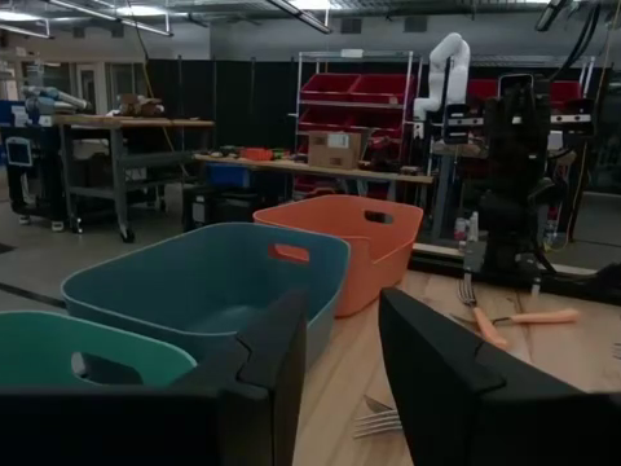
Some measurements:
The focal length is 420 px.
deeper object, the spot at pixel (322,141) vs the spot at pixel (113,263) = the spot at pixel (322,141)
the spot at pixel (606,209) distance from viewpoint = 4.77 m
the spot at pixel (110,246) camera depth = 3.34 m
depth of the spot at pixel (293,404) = 0.08 m
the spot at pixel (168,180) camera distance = 3.83 m
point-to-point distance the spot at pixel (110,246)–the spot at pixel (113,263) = 3.27 m
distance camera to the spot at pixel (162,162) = 3.67 m
